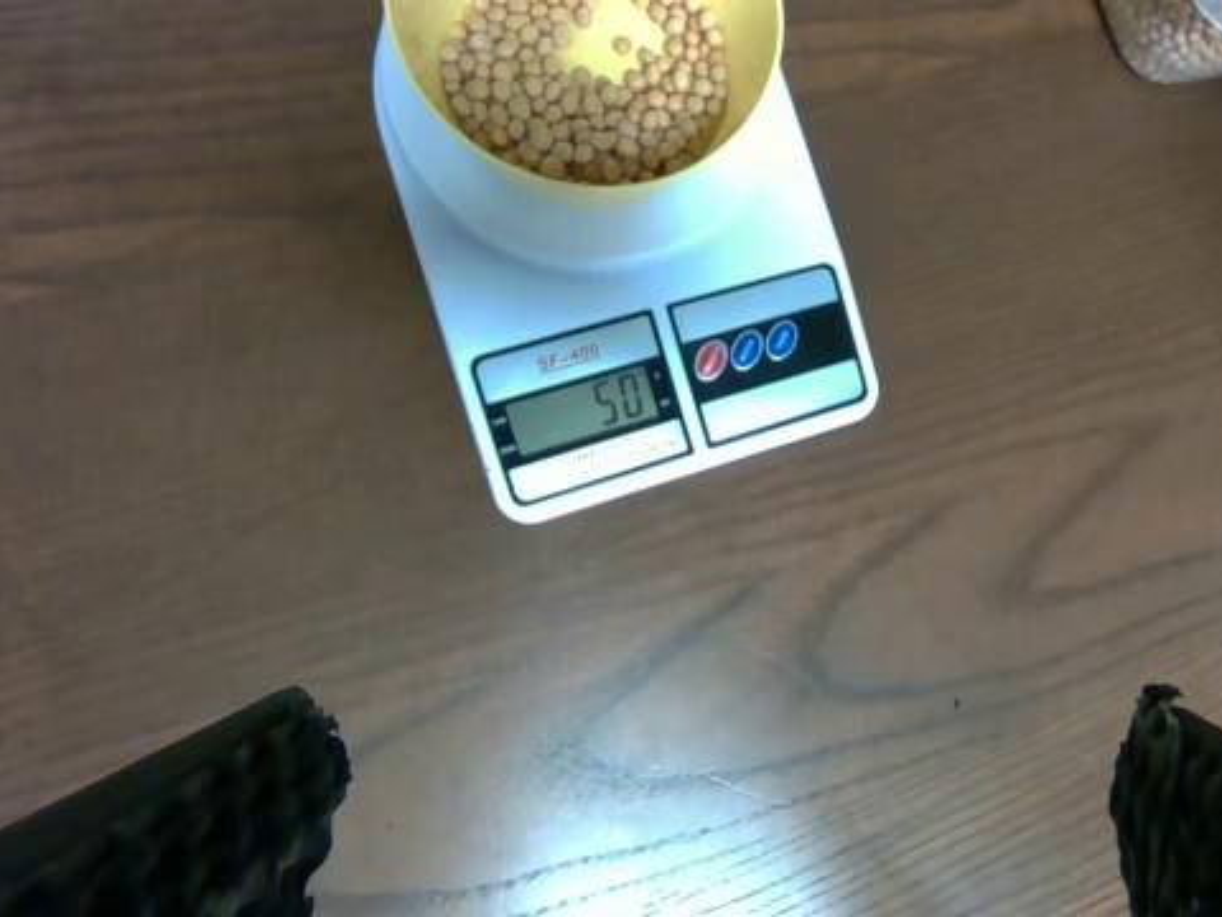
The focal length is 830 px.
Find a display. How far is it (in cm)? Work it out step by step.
Location: (558, 419)
Opposite edges: (514, 431), (651, 391)
Size in pixels = √((651 − 514)² + (431 − 391)²) = 143 px
Real size ≈ 5.1 cm
Depth = focal length × real size / size in pixels = 830 × 5.1 / 143 = 29.6 cm
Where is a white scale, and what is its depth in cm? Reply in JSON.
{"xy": [670, 365], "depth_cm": 30.8}
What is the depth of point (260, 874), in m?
0.084
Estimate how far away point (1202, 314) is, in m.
0.380
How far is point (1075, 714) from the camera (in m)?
0.348
